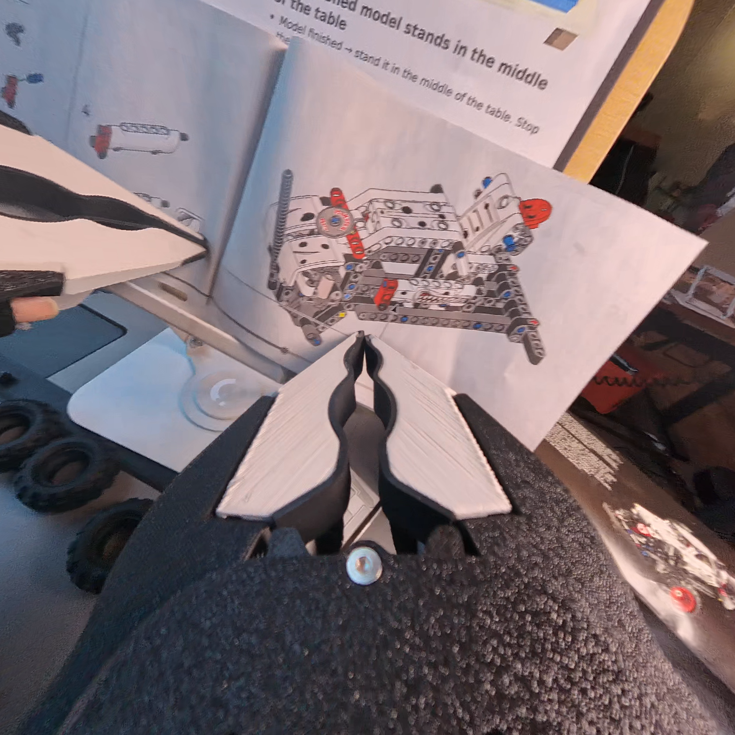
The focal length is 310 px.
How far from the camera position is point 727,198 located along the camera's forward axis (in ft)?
4.22

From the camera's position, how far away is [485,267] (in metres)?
0.13

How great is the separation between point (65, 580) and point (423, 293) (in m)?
0.29

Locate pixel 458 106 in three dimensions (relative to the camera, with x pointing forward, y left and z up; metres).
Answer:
(0.124, -0.037, 0.105)

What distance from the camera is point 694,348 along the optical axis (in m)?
1.25

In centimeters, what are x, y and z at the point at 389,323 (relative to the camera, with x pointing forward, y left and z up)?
(14.2, -1.0, 2.0)

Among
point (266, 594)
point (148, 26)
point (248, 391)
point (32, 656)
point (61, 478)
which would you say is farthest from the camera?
point (248, 391)

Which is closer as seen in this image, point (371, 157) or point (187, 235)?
point (371, 157)

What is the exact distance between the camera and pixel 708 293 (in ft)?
3.95

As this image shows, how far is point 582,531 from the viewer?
61 mm

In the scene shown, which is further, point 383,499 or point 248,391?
point 248,391

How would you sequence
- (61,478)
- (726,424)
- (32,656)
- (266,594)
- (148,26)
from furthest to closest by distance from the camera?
(726,424), (61,478), (32,656), (148,26), (266,594)

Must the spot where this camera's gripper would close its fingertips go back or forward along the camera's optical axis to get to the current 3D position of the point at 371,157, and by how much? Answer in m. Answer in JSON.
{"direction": "back", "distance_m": 0.024}

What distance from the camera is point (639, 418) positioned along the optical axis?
1.73 metres

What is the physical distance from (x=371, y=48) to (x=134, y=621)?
0.628 ft

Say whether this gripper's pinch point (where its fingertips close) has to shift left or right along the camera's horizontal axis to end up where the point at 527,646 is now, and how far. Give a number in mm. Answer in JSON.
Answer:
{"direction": "right", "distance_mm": 22}

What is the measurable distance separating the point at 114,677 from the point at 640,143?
148.7 centimetres

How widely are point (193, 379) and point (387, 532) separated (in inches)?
9.60

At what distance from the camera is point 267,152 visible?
136 mm

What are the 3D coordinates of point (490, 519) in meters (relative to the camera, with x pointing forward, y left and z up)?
(0.063, -0.025, -0.031)

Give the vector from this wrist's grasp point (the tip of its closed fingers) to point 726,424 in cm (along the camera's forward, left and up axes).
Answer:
(180.4, -227.5, -37.8)

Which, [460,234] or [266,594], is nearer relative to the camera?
[266,594]

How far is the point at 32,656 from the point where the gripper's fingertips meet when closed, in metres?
0.27

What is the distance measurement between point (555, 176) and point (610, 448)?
0.20m

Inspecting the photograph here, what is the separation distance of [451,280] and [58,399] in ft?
1.14

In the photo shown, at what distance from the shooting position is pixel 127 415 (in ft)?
0.92

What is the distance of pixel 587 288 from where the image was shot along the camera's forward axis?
123mm
